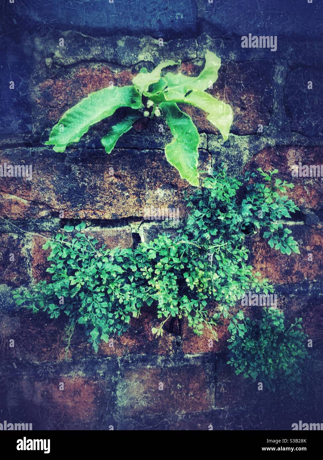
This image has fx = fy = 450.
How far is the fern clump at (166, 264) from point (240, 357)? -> 13.6 cm
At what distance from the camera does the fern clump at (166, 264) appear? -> 46.9 cm
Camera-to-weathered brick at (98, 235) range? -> 50.1 cm
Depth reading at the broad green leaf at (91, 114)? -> 44.4 cm
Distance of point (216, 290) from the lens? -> 47.9 cm
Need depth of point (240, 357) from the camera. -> 49.9 cm
